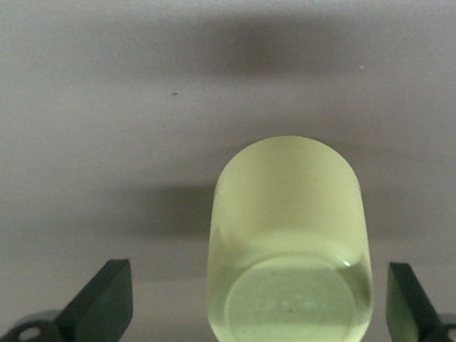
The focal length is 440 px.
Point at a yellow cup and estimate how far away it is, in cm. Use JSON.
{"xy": [288, 261], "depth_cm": 13.7}
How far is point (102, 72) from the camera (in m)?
0.20
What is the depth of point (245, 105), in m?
0.21
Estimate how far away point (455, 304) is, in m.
0.24
